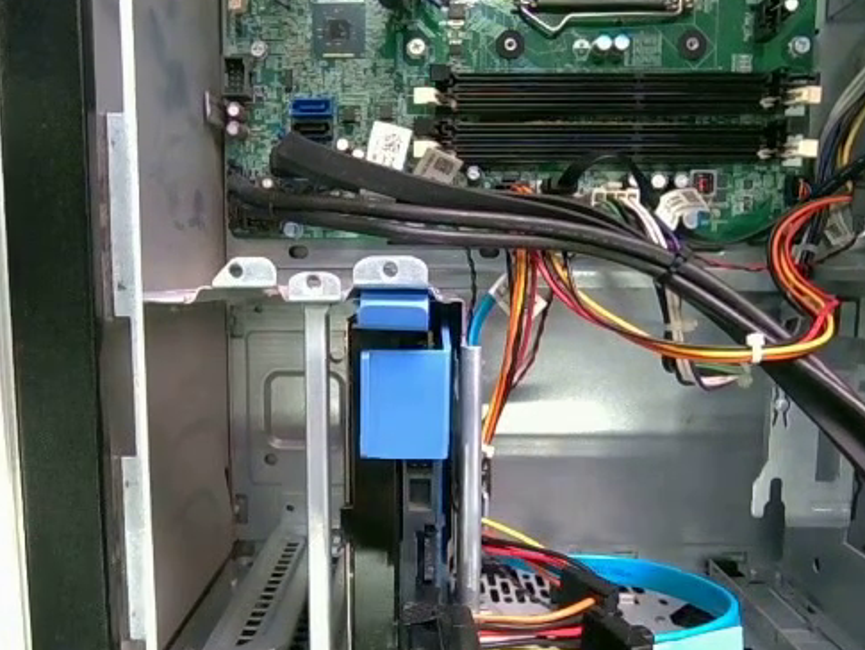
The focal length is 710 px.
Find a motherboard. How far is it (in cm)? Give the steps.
Location: (496, 49)
Edges: (227, 78), (812, 78)
Span in pixels = 812 - 227 = 585 px
Physical span ≈ 23.5 cm
Distance = focal length · physical span / span in pixels = 710 · 23.5 / 585 = 28.5 cm
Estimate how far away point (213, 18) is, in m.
0.287
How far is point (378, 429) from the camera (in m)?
0.167
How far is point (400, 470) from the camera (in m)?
0.173
